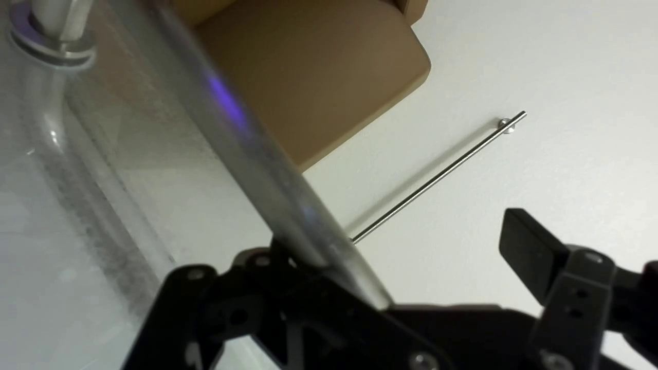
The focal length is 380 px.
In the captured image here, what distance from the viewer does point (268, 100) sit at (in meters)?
0.941

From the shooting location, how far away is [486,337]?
87 mm

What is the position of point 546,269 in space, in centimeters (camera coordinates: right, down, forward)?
(7.4, 2.8, 12.9)

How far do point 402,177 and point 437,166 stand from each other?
0.114m

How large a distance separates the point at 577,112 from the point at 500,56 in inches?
10.98

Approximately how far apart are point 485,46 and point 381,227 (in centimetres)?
63.4

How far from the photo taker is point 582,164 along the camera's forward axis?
1.127 meters

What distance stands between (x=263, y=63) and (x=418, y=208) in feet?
2.056

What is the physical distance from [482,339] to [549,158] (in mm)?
1230

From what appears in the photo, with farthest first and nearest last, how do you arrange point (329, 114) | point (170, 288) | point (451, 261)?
1. point (451, 261)
2. point (329, 114)
3. point (170, 288)

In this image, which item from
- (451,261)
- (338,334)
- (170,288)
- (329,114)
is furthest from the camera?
(451,261)

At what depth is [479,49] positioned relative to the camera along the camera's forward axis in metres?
1.144

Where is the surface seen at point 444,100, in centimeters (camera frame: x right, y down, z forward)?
(35.1, -26.6, 116.1)

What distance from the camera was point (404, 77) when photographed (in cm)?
101.3

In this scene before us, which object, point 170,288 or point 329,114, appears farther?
point 329,114

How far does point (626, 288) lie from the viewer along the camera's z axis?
0.113 meters

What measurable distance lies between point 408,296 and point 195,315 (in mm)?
1164

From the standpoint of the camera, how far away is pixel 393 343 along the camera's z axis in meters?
0.075

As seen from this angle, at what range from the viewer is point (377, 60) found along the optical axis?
3.227ft

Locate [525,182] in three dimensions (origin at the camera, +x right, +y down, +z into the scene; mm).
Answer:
(594, -14, 1150)

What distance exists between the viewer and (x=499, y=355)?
0.082 m

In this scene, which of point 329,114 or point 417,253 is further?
point 417,253
